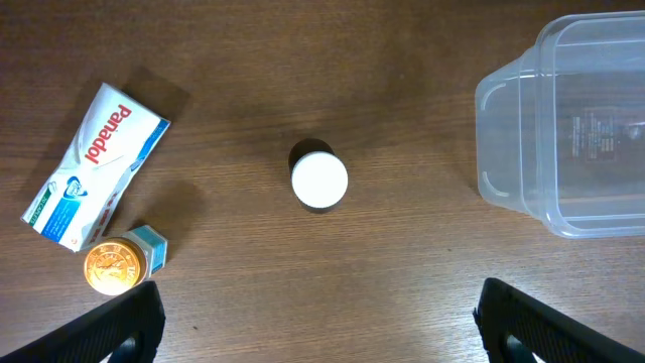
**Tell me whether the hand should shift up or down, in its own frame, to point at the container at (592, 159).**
It's down.

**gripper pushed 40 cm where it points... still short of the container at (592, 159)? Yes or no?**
No.

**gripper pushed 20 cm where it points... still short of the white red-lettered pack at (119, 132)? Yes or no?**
No.

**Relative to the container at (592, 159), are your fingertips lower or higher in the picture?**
In the picture, the fingertips appear lower than the container at (592, 159).

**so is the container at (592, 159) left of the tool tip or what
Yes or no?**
No.

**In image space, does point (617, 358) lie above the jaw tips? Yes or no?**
No.

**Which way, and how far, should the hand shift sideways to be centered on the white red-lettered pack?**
Estimate: 15.3 cm to the left.

